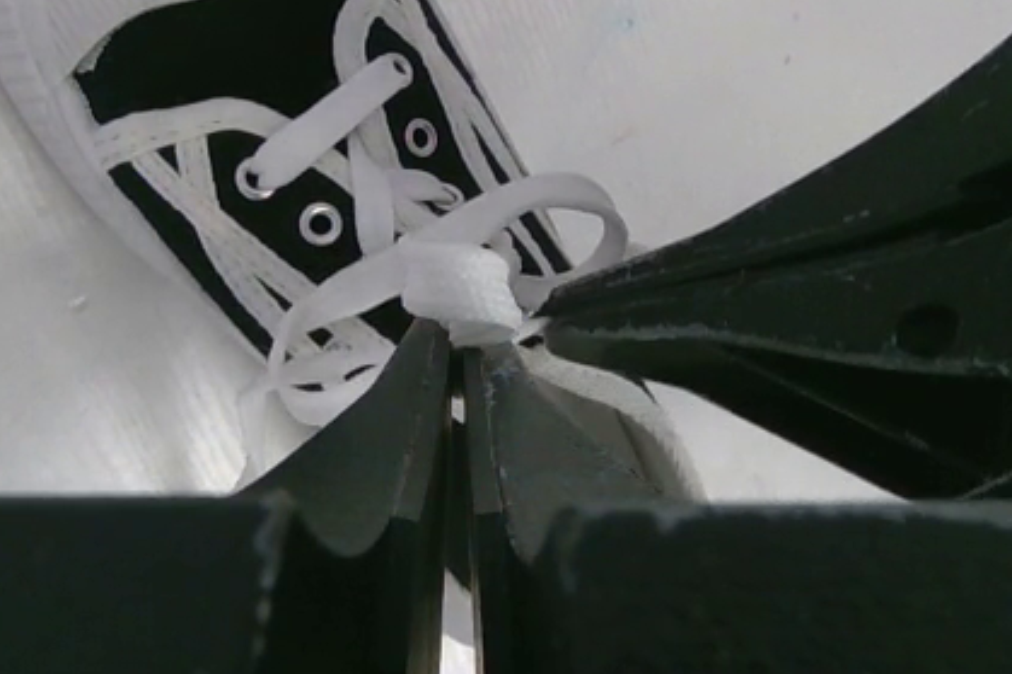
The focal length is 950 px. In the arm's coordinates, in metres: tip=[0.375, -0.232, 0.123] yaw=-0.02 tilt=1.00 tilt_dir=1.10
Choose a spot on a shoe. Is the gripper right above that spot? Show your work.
Shoe: pixel (206, 22)
Where the gripper would land: (340, 309)
Gap right in the picture ≈ -0.018 m
Gap up in the picture ≈ 0.057 m
Picture right, in the arm's axes = (cos(yaw), sin(yaw)) = (cos(-0.02), sin(-0.02)) = (1.000, -0.020)
Picture up, in the arm's axes = (-sin(yaw), cos(yaw)) = (0.020, 1.000)
Move = gap right × picture right + gap up × picture up = -0.018 × (1.000, -0.020) + 0.057 × (0.020, 1.000) = (-0.017, 0.057) m
Goal = tip + move = (0.375, -0.232) + (-0.017, 0.057) = (0.358, -0.175) m
Distance to move = √((-0.017)² + 0.057²) = 0.059 m
Lined up (within 0.02 m)? 0.059 ≥ 0.02, so no
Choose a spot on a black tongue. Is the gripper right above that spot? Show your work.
Black tongue: pixel (254, 42)
Where the gripper would land: (340, 309)
Gap right in the picture ≈ -0.008 m
Gap up in the picture ≈ 0.054 m
Picture right, in the arm's axes = (cos(yaw), sin(yaw)) = (cos(-0.02), sin(-0.02)) = (1.000, -0.020)
Picture up, in the arm's axes = (-sin(yaw), cos(yaw)) = (0.020, 1.000)
Move = gap right × picture right + gap up × picture up = -0.008 × (1.000, -0.020) + 0.054 × (0.020, 1.000) = (-0.007, 0.054) m
Goal = tip + move = (0.375, -0.232) + (-0.007, 0.054) = (0.368, -0.178) m
Distance to move = √((-0.007)² + 0.054²) = 0.054 m
Lined up (within 0.02 m)? 0.054 ≥ 0.02, so no
